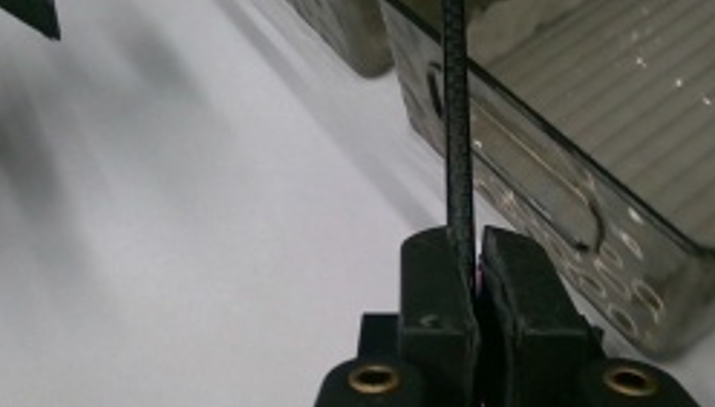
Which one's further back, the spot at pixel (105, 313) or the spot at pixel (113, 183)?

The spot at pixel (113, 183) is farther.

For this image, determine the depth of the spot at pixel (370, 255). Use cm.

Somewhere near 24.9 cm.

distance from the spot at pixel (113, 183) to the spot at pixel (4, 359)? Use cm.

approx 9.0 cm

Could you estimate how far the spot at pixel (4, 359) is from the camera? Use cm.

26.6 cm.

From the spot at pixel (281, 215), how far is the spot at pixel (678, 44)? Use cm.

About 19.2 cm apart.

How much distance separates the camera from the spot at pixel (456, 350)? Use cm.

The camera is 7.2 cm from the spot at pixel (456, 350).

